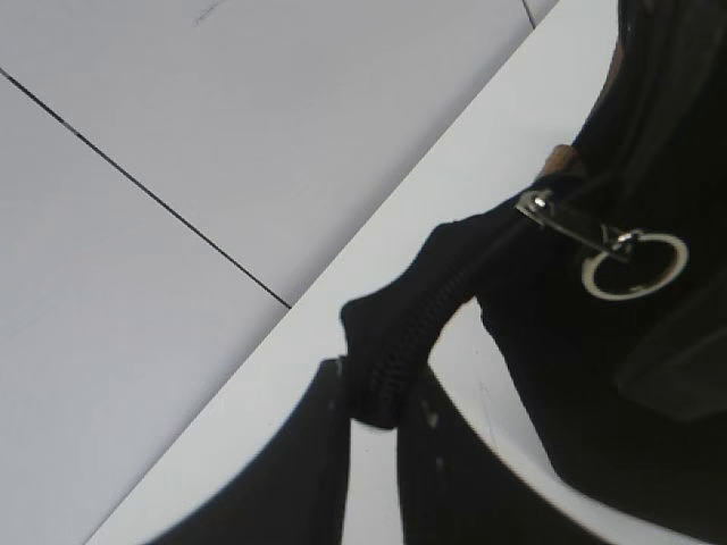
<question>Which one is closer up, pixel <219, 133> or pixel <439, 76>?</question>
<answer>Closer: pixel <219, 133></answer>
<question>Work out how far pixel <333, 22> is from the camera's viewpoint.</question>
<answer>It's about 45 cm away.</answer>
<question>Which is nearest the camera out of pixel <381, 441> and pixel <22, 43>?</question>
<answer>Pixel <22, 43> is closer.</answer>
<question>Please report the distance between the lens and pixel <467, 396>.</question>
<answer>The camera is 37 cm from pixel <467, 396>.</answer>
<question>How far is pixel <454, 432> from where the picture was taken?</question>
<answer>I'd estimate 9 cm.</answer>
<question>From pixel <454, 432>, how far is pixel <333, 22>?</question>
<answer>It comes to 42 cm.</answer>
